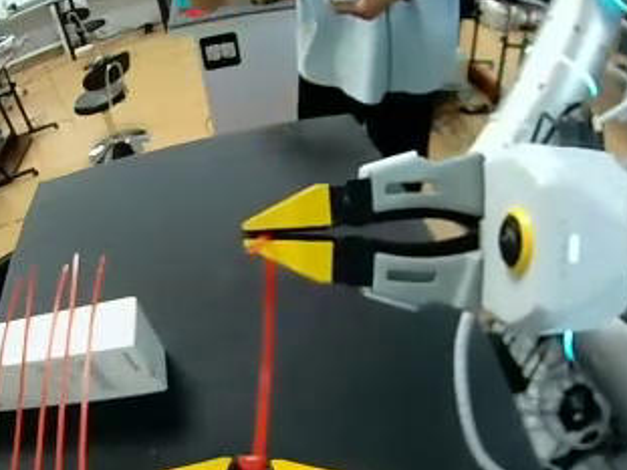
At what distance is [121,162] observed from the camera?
0.811 metres

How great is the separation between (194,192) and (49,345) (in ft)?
1.319

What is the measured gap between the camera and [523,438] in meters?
0.402

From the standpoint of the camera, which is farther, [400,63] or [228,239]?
[400,63]

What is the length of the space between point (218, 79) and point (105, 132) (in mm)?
1291

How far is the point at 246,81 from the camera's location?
1770mm

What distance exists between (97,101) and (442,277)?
2.229 m

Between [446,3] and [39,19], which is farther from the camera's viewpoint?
[39,19]

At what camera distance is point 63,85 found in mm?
3336

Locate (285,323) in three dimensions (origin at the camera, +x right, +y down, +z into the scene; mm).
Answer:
(-35, 111, 526)

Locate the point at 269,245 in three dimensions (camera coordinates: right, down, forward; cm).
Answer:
(-2.2, 0.5, 21.6)

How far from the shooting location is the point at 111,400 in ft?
1.460

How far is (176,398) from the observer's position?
0.452m

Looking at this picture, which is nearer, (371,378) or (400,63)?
(371,378)

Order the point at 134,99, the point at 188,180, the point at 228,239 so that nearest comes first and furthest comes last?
the point at 228,239 → the point at 188,180 → the point at 134,99

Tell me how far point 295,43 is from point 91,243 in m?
1.355

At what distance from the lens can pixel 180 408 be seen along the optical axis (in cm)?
44.2

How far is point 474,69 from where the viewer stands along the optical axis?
8.850 feet

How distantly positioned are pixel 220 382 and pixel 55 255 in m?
0.392

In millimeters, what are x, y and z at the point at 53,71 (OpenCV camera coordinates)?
(-2671, -1830, 3697)

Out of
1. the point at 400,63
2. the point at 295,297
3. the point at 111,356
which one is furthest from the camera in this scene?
the point at 400,63

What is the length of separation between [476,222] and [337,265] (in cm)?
7.8

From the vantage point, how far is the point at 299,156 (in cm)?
78.2
